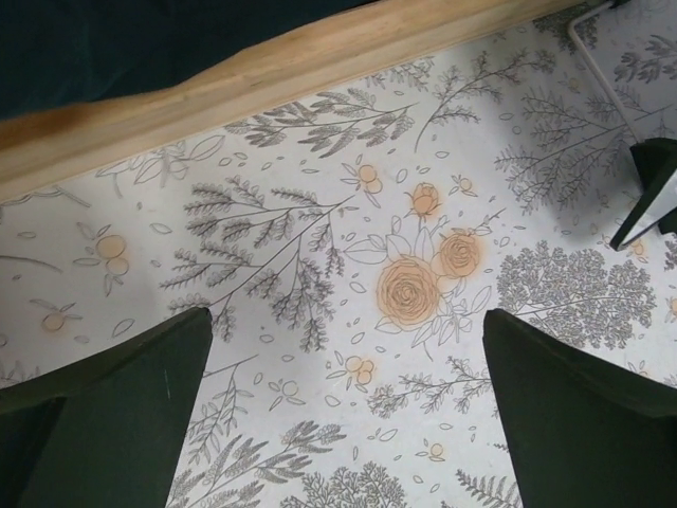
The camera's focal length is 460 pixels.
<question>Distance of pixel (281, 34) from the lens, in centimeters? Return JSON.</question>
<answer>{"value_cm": 19.8}</answer>
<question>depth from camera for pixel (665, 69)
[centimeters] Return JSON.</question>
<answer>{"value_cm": 33.2}</answer>
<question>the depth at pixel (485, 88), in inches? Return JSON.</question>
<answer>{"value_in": 11.3}</answer>
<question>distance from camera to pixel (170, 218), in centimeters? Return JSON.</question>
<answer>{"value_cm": 23.0}</answer>
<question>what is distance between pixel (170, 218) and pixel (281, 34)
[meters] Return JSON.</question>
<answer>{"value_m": 0.102}</answer>
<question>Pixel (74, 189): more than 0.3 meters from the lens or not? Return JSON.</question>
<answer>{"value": false}</answer>
